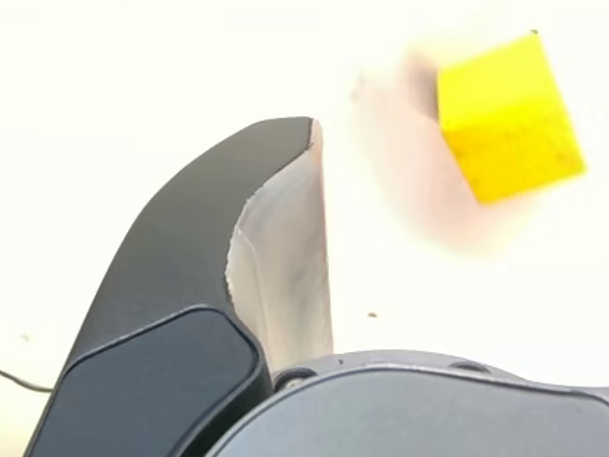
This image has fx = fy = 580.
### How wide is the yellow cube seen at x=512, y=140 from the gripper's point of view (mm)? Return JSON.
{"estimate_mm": 40}

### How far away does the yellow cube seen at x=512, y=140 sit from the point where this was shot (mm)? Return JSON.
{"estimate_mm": 200}

